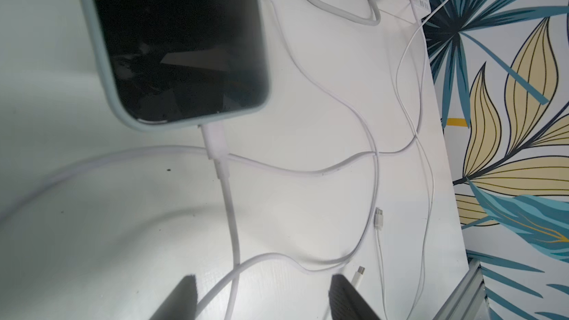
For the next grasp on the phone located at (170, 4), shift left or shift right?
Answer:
That's left.
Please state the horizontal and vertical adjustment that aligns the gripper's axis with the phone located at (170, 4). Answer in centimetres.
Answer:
Move 3.4 cm left and 9.6 cm up.
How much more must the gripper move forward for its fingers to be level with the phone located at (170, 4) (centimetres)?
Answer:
3.8 cm or so.
